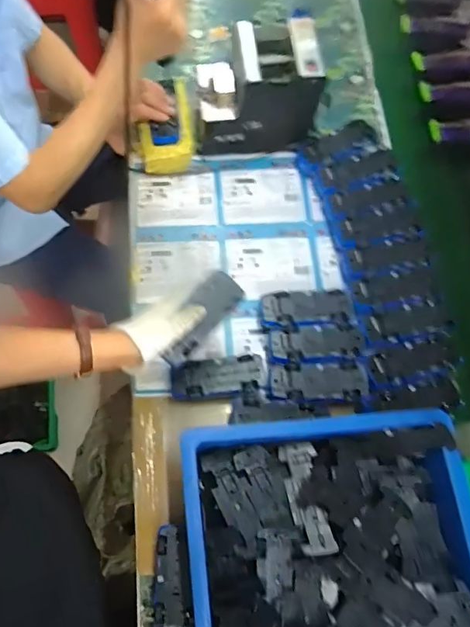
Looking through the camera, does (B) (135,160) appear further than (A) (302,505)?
Yes

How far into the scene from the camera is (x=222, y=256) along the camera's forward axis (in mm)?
737

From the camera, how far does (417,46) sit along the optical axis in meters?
0.966

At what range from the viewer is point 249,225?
778mm

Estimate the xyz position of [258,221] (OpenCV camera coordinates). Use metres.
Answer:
(0.026, -0.143, 0.782)

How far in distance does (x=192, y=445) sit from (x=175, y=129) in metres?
0.516

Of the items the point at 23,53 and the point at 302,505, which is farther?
the point at 23,53

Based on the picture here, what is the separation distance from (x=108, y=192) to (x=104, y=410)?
0.553 m

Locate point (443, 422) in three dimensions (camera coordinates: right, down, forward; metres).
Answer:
(0.217, 0.124, 0.531)

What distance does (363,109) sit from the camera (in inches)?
35.38

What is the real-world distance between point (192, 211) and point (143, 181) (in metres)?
0.108

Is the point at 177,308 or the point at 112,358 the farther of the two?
the point at 177,308

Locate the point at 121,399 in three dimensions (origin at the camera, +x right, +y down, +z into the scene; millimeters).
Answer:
(-308, 231, 1142)

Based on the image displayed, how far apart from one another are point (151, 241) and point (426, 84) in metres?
0.555

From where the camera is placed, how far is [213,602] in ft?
1.512

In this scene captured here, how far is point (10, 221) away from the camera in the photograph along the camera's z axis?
82.0cm

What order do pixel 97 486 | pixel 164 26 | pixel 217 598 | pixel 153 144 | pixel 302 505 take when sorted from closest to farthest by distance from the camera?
pixel 217 598
pixel 302 505
pixel 164 26
pixel 153 144
pixel 97 486

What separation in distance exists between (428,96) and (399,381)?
53.8cm

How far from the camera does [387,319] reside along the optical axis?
68.5 centimetres

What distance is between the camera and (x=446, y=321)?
2.286 ft

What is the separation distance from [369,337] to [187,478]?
0.328 metres

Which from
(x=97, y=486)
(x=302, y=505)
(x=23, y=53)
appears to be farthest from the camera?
(x=97, y=486)

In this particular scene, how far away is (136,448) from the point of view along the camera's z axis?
0.603 metres
